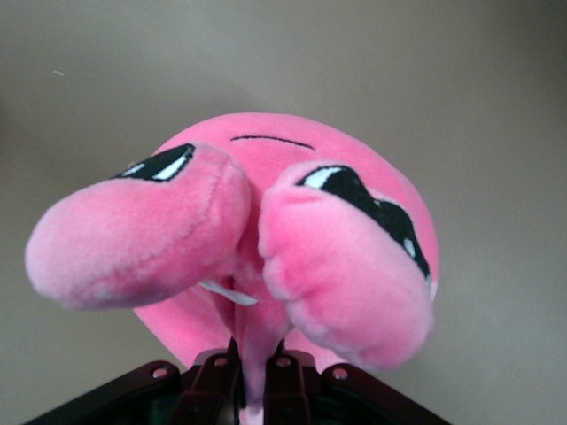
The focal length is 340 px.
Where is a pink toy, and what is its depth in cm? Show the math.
Pixel: (264, 229)
Edges: (118, 175), (427, 335)
Apparent size = √((427 - 118)² + (335 - 175)²) = 348 px
Real size ≈ 9.5 cm
Depth = focal length × real size / apparent size = 340 × 9.5 / 348 = 9.3 cm
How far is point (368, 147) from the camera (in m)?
0.260
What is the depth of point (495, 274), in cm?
27.8
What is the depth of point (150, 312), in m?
0.144
